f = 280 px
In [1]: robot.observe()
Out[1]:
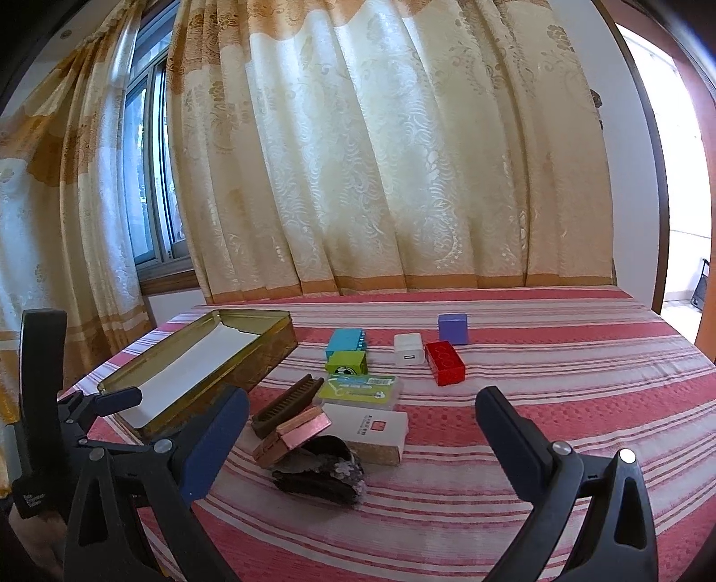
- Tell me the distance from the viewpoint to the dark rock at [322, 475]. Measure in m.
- 0.164 m.
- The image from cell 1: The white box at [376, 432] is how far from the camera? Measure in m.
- 0.204 m, roughly.
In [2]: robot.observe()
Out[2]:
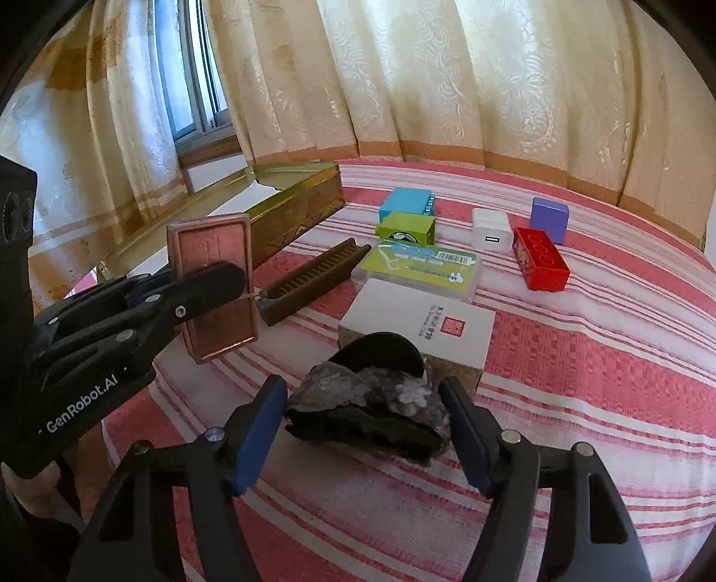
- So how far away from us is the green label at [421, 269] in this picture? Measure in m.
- That's 0.169 m.
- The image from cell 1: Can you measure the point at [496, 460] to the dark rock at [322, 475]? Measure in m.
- Estimated: 0.136 m.
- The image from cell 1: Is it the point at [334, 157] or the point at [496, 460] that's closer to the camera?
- The closer one is the point at [496, 460].
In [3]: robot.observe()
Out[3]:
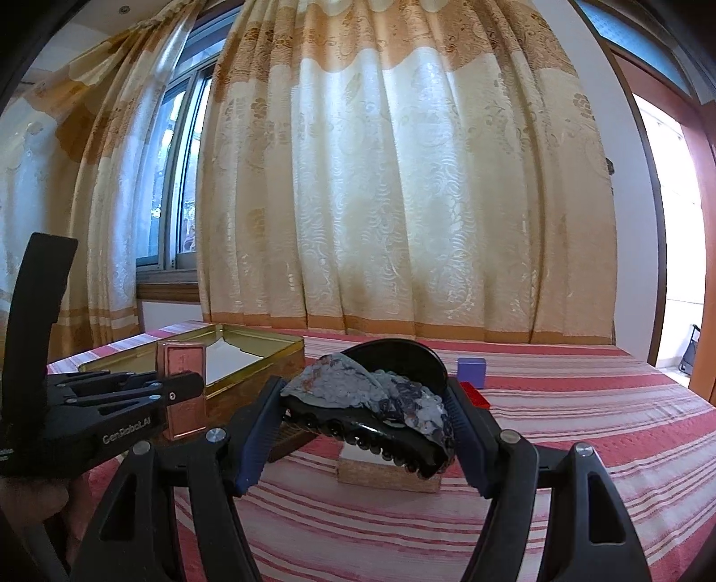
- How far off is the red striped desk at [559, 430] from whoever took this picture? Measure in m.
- 0.216 m.
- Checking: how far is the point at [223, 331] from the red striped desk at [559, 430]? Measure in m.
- approx 0.529 m
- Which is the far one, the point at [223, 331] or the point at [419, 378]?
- The more distant is the point at [223, 331].
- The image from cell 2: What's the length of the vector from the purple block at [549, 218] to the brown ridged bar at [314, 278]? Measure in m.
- Just about 0.226 m.
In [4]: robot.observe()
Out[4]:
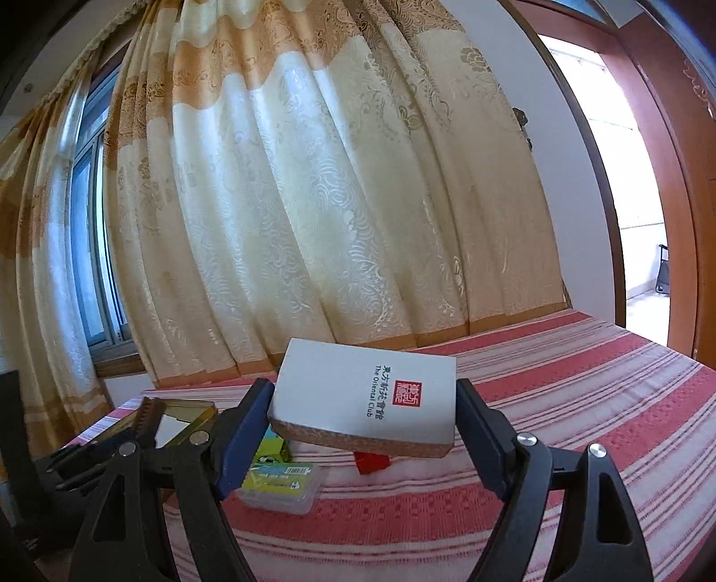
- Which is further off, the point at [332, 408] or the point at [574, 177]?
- I'd go with the point at [574, 177].
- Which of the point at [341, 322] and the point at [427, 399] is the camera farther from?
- The point at [341, 322] is the more distant one.
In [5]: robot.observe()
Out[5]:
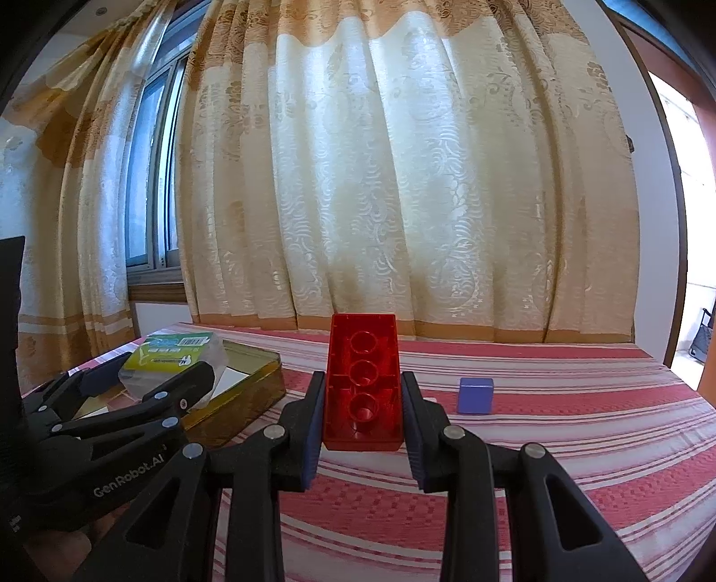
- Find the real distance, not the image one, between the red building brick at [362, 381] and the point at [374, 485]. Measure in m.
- Just about 0.137 m.
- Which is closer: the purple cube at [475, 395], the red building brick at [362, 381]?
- The nearer one is the red building brick.
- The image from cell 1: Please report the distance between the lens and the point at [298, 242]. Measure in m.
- I'd estimate 0.592 m.
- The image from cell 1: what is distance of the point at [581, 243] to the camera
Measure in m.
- 0.444 m.
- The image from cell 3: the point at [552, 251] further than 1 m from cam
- No
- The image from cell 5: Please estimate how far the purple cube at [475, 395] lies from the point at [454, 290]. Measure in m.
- I get 0.247 m.
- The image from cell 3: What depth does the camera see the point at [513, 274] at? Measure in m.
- Its depth is about 0.513 m.
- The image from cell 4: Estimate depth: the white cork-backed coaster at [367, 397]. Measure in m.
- Estimated at 0.104 m.
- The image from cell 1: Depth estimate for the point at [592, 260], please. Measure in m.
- It's 0.450 m away.
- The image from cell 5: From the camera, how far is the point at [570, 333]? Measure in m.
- The point at [570, 333] sits about 0.434 m away.
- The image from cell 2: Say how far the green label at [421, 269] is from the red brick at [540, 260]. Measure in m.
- approx 0.098 m
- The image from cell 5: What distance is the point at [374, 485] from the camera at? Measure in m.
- 0.192 m or so.
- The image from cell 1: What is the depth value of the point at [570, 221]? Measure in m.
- Looks like 0.431 m.
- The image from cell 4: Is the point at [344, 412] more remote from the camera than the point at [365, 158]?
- No
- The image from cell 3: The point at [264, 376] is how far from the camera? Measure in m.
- Around 0.298 m.
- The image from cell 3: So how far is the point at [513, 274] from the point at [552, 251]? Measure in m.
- I'd say 0.103 m.
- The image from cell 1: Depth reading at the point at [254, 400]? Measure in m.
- Somewhere near 0.300 m.
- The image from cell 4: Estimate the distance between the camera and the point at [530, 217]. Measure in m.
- The depth is 0.455 m.
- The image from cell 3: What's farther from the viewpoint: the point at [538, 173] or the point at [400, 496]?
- The point at [538, 173] sits farther back.
